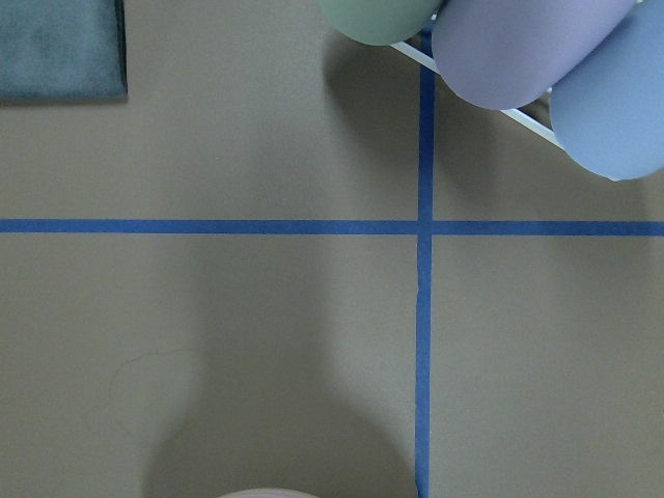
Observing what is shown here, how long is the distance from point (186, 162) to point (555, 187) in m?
0.262

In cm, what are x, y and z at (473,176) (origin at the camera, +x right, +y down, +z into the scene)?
(9.8, -4.9, 33.4)

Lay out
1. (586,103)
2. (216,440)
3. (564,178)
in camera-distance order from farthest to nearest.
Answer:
(216,440)
(564,178)
(586,103)

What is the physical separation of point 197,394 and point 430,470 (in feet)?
0.578

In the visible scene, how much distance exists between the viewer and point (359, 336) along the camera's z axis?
34.3cm

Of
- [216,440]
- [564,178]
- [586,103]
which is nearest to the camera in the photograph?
[586,103]

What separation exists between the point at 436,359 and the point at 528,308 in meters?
0.073

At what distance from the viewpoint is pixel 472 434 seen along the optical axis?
0.339m

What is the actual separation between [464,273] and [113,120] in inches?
10.91

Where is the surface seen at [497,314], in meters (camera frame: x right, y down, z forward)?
(0.115, 0.047, 0.336)

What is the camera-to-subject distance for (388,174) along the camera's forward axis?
339mm

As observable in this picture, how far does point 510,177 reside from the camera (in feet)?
1.091

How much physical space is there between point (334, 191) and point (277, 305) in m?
0.092

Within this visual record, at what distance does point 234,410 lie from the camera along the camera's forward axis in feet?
1.151

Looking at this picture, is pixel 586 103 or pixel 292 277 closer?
pixel 586 103

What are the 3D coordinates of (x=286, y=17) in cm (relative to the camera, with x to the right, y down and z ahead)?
(-3.3, -16.4, 34.2)

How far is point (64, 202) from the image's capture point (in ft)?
1.170

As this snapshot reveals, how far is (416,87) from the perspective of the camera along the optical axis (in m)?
0.336

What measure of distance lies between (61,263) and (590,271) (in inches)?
15.01

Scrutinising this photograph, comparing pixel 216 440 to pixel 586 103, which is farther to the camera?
pixel 216 440

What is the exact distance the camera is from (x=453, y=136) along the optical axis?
33.5cm

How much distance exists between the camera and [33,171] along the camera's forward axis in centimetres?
35.8

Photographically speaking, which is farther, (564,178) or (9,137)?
(9,137)
